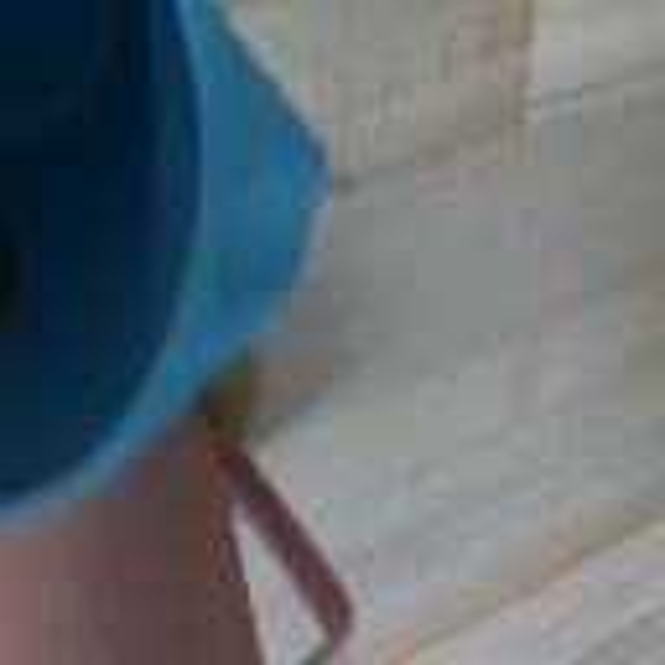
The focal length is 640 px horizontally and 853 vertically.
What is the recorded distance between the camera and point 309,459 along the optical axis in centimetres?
26.7

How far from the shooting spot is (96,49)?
171 mm

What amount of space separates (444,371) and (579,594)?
18.5 cm

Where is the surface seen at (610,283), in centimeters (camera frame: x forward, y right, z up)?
(29.1, 12.5, 1.6)

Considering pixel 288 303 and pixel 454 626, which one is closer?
pixel 288 303

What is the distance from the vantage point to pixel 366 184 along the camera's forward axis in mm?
226

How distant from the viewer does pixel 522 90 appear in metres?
0.23

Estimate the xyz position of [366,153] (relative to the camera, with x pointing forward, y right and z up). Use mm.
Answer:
(221, 11, 46)

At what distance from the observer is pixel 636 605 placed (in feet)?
1.38

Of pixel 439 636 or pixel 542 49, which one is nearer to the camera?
pixel 542 49

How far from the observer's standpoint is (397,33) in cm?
20.8

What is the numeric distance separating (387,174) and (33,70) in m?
0.11

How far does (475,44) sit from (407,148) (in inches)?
1.33

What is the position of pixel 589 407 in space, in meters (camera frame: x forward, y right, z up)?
(0.322, 0.127, -0.029)

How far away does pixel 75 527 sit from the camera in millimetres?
160

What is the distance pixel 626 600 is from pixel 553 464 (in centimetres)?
13.5

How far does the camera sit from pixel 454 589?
0.34 metres

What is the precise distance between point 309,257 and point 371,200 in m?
0.03

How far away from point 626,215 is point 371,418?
5.02 inches

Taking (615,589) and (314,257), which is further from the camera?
(615,589)

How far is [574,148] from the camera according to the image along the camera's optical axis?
0.830 feet
